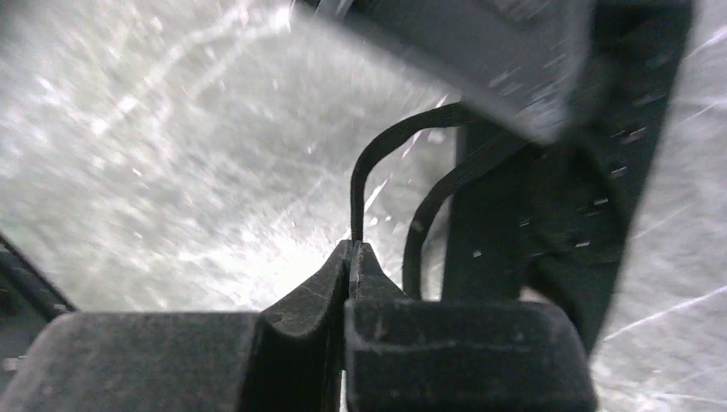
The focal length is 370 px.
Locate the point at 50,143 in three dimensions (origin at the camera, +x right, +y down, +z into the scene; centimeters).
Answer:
(-24.3, -4.6, 27.9)

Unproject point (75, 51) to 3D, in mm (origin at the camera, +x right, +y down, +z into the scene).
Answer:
(-216, -112, 270)

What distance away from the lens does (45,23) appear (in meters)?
0.276

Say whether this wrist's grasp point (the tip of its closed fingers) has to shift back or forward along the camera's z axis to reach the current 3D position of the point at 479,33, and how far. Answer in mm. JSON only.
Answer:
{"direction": "back", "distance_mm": 59}

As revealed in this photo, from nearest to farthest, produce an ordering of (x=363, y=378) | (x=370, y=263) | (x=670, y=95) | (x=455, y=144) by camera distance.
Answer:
(x=363, y=378) → (x=370, y=263) → (x=670, y=95) → (x=455, y=144)

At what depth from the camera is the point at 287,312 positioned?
0.081m

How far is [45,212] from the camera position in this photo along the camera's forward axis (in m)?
0.283

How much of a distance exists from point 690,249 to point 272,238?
22.8 cm

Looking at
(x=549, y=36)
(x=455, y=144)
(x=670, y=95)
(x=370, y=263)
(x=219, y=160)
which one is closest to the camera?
(x=549, y=36)

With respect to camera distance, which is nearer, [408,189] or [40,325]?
[408,189]

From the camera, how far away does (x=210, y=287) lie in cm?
25.0

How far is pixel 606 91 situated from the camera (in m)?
0.145

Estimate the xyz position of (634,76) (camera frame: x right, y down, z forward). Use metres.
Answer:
(0.103, -0.049, 0.143)

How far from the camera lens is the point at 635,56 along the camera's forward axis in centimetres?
14.3

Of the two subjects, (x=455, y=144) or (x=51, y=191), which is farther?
(x=51, y=191)

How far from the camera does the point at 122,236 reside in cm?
26.6

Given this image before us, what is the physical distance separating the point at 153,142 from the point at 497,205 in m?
0.230

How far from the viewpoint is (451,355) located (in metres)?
0.032

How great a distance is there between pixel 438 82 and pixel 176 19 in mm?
236

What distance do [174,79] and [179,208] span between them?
8.7 cm

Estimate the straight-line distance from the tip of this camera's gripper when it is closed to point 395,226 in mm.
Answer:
72

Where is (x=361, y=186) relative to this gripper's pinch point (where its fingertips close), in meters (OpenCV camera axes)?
(0.000, -0.029, 0.072)

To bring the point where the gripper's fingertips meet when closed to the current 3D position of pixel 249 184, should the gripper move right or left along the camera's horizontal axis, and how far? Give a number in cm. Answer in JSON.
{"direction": "left", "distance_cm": 7.2}

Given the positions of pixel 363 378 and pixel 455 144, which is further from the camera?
pixel 455 144

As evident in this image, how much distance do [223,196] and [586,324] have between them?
21.3cm

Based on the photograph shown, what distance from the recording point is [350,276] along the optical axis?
108 mm

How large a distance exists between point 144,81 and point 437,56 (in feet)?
0.807
